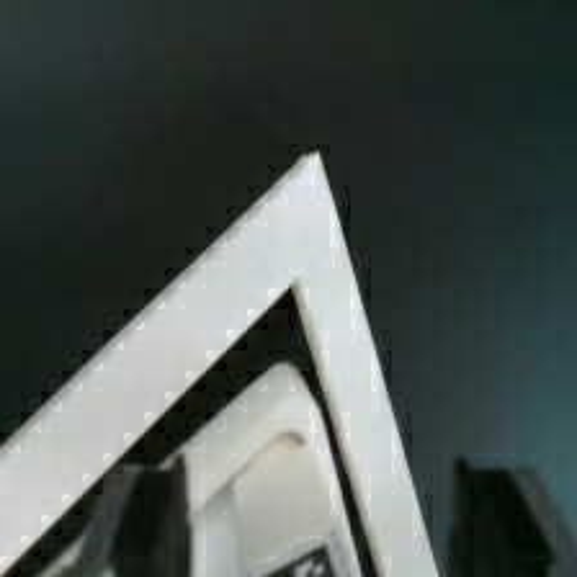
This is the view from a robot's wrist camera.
Question: Range to the surface at (x=423, y=441)? Roughly is fine. Tell me briefly.
Answer: That's 206 mm.

Question: Estimate, in the real 3D scene, the distance from the surface at (x=462, y=135) to the surface at (x=130, y=65). Roughly is fine. Tell me briefly.
Answer: Somewhere around 153 mm.

Question: Let me know the depth of the surface at (x=462, y=135). Roughly is fine. Tell me briefly.
Answer: I'd say 199 mm.

Question: How far does the camera sit from the surface at (x=493, y=127)? Roughly is fine. Tell me briefly.
Answer: 202 mm.

